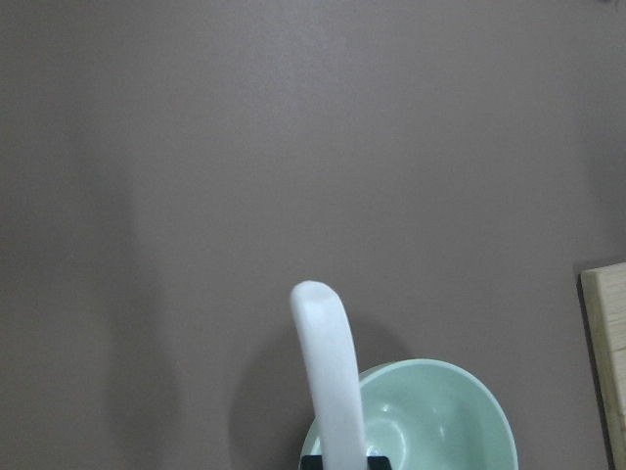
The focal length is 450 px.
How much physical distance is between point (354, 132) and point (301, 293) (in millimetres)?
190

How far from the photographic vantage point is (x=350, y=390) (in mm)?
150

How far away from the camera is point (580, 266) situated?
0.378m

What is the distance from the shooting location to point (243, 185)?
0.289 metres

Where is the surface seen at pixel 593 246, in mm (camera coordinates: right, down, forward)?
(237, 7, 385)

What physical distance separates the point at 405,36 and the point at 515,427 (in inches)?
11.97

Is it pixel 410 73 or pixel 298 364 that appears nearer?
pixel 298 364

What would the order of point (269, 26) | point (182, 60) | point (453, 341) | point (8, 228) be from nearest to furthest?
1. point (8, 228)
2. point (182, 60)
3. point (269, 26)
4. point (453, 341)

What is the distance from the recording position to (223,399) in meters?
0.271

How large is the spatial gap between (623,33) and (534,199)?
20.8cm

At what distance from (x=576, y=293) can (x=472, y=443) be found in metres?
0.168

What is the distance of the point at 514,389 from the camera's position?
1.119 feet

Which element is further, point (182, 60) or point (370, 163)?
point (370, 163)

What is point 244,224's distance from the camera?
0.287m

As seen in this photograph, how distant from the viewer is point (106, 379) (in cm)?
25.1

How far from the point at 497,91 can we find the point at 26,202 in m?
0.343

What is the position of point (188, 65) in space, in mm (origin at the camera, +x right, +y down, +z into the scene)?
(-79, -108, 286)

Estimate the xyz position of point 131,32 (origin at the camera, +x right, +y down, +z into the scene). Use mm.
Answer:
(-111, -125, 276)

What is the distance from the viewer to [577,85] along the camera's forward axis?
400 millimetres

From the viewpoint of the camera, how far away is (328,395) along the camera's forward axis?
14.9cm

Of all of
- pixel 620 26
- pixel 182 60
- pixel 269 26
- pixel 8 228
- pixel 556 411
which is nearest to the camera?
pixel 8 228

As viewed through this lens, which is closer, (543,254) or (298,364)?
(298,364)

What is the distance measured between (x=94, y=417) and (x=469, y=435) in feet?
0.728
